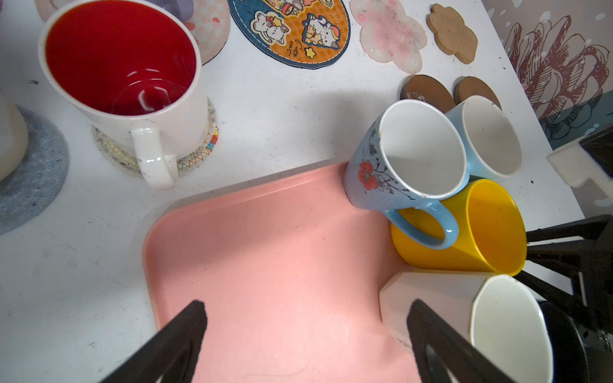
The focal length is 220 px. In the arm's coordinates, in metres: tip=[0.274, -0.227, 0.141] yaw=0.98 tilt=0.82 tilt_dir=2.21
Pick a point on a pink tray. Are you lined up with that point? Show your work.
Pink tray: pixel (290, 259)
Where the gripper would land if lowered vertically: (261, 280)
Gap right in the picture ~ 0.029 m
Gap up in the picture ~ 0.017 m
Picture right, in the arm's axes = (cos(yaw), sin(yaw)) = (cos(0.98), sin(0.98)) = (0.557, 0.830)
Picture up, in the arm's axes = (-sin(yaw), cos(yaw)) = (-0.830, 0.557)
Move = gap right * picture right + gap up * picture up = 0.029 * (0.557, 0.830) + 0.017 * (-0.830, 0.557) = (0.002, 0.034) m
Goal = tip + move = (0.274, -0.227) + (0.002, 0.034) = (0.276, -0.193) m
Distance to move = sqrt(0.002**2 + 0.034**2) = 0.034 m
Lined up (within 0.02 m)? 0.034 >= 0.02, so no
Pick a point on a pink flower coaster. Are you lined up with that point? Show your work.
Pink flower coaster: pixel (392, 36)
Where the gripper would land if lowered vertically: (261, 280)
Gap right in the picture ~ 0.198 m
Gap up in the picture ~ 0.351 m
Picture right, in the arm's axes = (cos(yaw), sin(yaw)) = (cos(0.98), sin(0.98)) = (0.557, 0.830)
Picture up, in the arm's axes = (-sin(yaw), cos(yaw)) = (-0.830, 0.557)
Move = gap right * picture right + gap up * picture up = 0.198 * (0.557, 0.830) + 0.351 * (-0.830, 0.557) = (-0.181, 0.360) m
Goal = tip + move = (0.274, -0.227) + (-0.181, 0.360) = (0.093, 0.133) m
Distance to move = sqrt((-0.181)**2 + 0.360**2) = 0.403 m
Lined up (within 0.02 m)? 0.403 >= 0.02, so no
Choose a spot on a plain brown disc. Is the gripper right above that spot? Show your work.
Plain brown disc: pixel (424, 89)
Where the gripper would land if lowered vertically: (261, 280)
Gap right in the picture ~ 0.243 m
Gap up in the picture ~ 0.258 m
Picture right, in the arm's axes = (cos(yaw), sin(yaw)) = (cos(0.98), sin(0.98)) = (0.557, 0.830)
Picture up, in the arm's axes = (-sin(yaw), cos(yaw)) = (-0.830, 0.557)
Move = gap right * picture right + gap up * picture up = 0.243 * (0.557, 0.830) + 0.258 * (-0.830, 0.557) = (-0.079, 0.345) m
Goal = tip + move = (0.274, -0.227) + (-0.079, 0.345) = (0.195, 0.118) m
Distance to move = sqrt((-0.079)**2 + 0.345**2) = 0.354 m
Lined up (within 0.02 m)? 0.354 >= 0.02, so no
